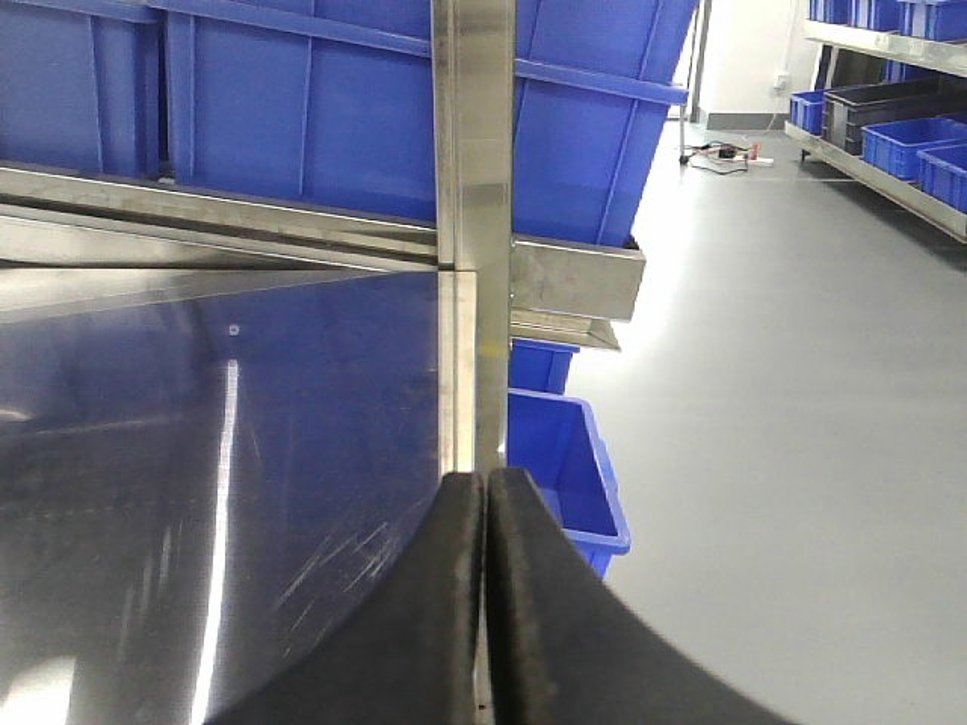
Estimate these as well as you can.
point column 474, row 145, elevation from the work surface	11 centimeters
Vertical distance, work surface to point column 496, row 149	11 centimeters
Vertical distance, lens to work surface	22 centimeters
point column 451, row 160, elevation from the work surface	9 centimeters
